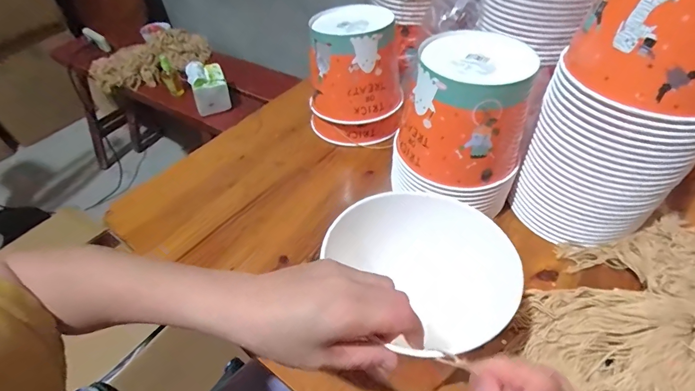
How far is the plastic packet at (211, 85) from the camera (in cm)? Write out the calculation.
Edge pixels: (196, 60), (214, 114)
Real size ≈ 16.5 cm
Size in the image = √((214 − 196)² + (114 − 60)²) = 57 px
Focal length ≈ 370 px
Distance = focal length × real size ÷ size in the image = 370 × 16.5 ÷ 57 = 107.1 cm
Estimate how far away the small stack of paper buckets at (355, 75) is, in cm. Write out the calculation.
Edge pixels: (355, 4), (356, 146)
Real size ≈ 23.6 cm
Size in the image = √((356 − 355)² + (146 − 4)²) = 142 px
Distance = focal length × real size ÷ size in the image = 370 × 23.6 ÷ 142 = 61.5 cm
